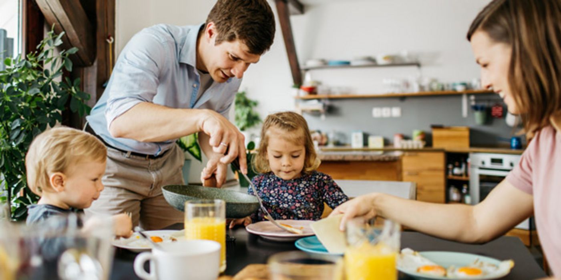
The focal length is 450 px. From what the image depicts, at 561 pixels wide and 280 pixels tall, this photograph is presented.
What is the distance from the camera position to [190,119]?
4.50 ft

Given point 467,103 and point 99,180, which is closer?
point 99,180

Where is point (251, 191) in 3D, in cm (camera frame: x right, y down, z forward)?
(-12, 22, 191)

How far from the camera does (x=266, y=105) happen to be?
23.2 feet

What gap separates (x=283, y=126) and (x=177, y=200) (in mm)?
876

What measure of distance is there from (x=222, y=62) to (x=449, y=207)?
946mm

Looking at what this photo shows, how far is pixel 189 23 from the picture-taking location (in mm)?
3574

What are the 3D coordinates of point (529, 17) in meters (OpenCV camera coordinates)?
(0.53, -0.26, 0.95)

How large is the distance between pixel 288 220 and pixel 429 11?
5601 millimetres

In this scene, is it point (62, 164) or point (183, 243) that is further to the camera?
point (62, 164)

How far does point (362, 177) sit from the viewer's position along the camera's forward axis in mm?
4301

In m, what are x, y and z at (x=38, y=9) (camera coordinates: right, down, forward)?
(-1.36, -0.73, 2.50)

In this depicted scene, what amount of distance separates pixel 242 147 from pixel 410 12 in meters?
5.67

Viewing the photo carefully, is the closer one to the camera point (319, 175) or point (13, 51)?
point (319, 175)

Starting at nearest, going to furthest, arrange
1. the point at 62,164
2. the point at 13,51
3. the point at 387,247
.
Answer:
the point at 387,247 < the point at 62,164 < the point at 13,51

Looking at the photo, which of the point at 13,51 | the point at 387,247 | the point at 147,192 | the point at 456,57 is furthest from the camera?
the point at 456,57

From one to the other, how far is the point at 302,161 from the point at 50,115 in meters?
1.24

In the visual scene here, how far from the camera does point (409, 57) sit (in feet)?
20.5

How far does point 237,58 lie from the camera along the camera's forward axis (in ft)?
5.43

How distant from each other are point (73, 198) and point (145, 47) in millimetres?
643

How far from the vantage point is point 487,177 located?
17.1ft

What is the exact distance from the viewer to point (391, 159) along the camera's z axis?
13.6 feet

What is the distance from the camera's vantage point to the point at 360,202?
3.88 feet
